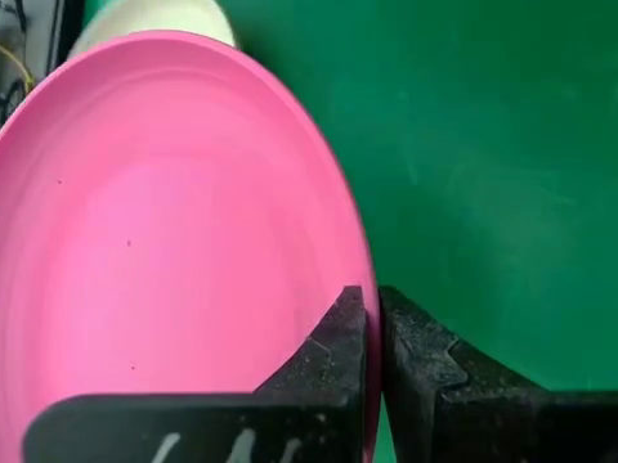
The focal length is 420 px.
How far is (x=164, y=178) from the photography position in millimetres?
160

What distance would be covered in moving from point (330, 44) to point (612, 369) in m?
0.217

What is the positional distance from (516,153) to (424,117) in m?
0.050

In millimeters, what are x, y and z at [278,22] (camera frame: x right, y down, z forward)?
(-19, -135, 271)

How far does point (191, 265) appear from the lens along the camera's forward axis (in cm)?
15.1

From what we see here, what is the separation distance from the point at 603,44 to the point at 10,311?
27.8 centimetres

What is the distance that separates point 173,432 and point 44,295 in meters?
0.181

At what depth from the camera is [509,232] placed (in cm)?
17.9

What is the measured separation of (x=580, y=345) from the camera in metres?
0.159

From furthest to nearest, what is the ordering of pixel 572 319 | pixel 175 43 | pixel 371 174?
pixel 371 174, pixel 572 319, pixel 175 43

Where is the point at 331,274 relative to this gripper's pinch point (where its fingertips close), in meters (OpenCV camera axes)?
(-0.011, -0.008, 0.008)

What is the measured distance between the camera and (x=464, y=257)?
0.188 meters

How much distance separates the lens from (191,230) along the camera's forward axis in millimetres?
152

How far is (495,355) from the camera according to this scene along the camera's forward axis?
0.176 meters

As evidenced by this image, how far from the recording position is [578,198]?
0.542ft

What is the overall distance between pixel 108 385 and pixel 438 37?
8.58 inches

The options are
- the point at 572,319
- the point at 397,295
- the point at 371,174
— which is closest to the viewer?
the point at 397,295

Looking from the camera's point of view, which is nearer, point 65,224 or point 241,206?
point 241,206

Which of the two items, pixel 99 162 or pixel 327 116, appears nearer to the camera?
pixel 99 162

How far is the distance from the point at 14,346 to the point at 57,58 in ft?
0.999

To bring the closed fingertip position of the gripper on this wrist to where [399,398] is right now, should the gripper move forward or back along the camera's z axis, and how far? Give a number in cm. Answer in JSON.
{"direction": "back", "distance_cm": 2.8}

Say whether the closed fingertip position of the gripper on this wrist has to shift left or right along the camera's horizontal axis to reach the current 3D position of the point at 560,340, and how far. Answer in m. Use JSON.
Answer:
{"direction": "right", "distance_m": 0.085}

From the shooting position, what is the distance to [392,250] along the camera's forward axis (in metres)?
0.208

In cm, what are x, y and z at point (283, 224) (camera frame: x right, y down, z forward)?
(-0.8, -0.2, 13.1)

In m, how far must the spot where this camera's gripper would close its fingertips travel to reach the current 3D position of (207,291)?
0.065

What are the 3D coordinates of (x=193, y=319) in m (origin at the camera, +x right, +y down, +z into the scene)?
(-0.040, 0.031, 0.149)

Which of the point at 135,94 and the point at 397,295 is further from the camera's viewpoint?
the point at 135,94
